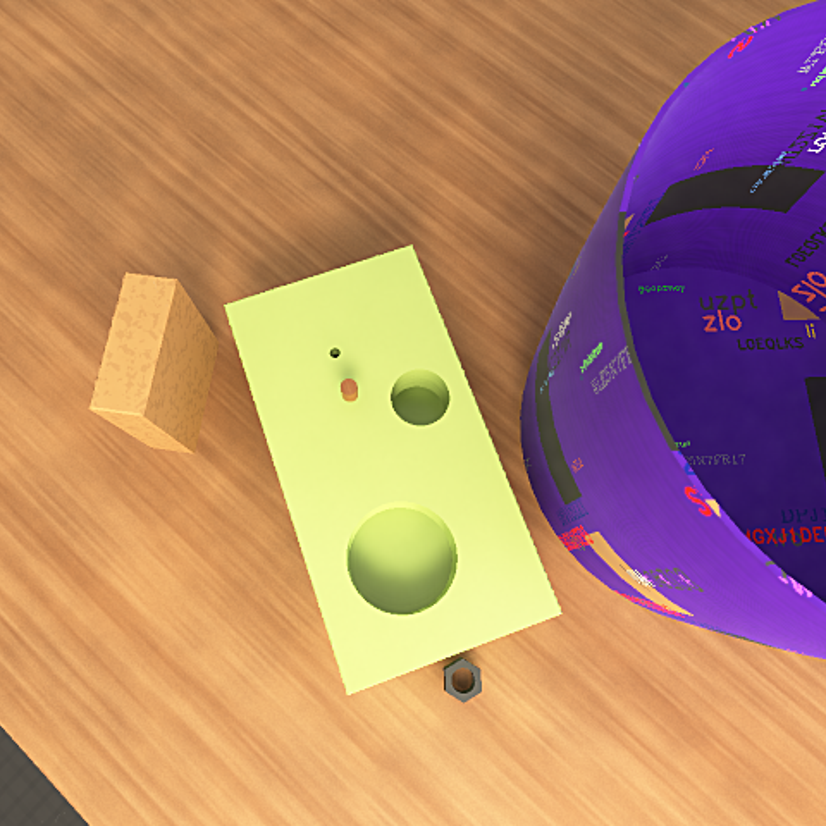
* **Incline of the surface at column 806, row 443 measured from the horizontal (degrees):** 0
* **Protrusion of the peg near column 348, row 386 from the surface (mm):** 11
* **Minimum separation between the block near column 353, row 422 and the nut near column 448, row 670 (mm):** 8
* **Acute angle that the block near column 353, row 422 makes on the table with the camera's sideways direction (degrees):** 70
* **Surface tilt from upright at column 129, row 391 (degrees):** 90
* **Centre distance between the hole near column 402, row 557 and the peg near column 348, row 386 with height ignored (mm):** 70
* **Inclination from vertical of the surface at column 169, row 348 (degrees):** 1
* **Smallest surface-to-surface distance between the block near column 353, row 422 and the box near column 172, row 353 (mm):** 15
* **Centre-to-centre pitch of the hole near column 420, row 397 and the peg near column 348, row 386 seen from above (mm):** 30
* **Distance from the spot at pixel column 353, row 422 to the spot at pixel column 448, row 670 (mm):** 120
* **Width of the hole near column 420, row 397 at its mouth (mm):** 25
